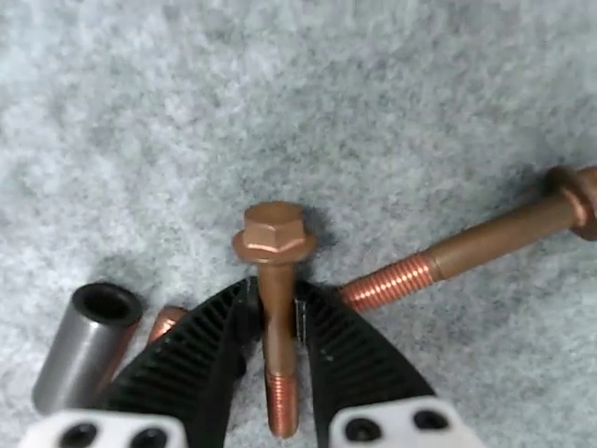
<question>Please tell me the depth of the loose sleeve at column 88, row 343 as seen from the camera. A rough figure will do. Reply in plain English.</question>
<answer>The depth is 4 inches.</answer>
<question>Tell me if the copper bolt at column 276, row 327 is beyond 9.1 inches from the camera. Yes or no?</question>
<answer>no</answer>
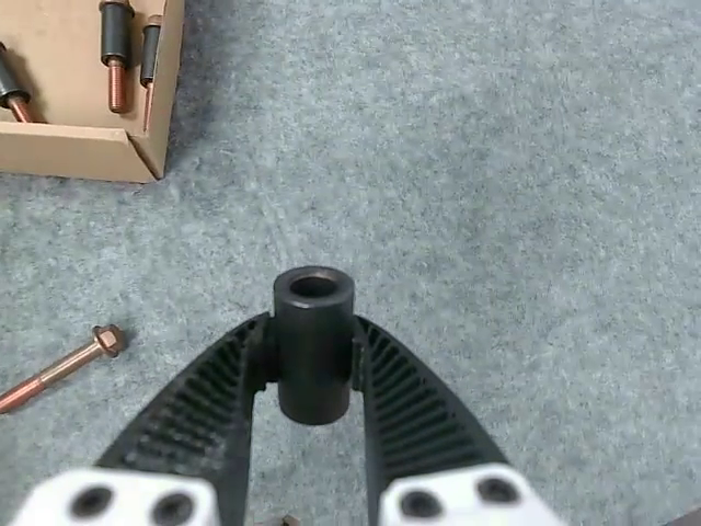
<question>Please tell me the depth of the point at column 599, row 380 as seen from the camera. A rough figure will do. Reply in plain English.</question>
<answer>The depth is 14 inches.</answer>
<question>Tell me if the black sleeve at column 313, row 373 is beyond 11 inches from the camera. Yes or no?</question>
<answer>no</answer>
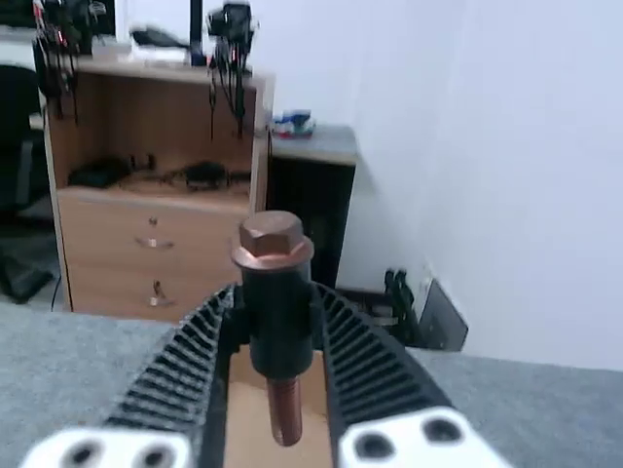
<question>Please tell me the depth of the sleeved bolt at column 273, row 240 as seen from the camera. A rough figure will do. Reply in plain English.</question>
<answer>The depth is 4 inches.</answer>
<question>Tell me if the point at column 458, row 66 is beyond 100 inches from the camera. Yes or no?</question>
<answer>no</answer>
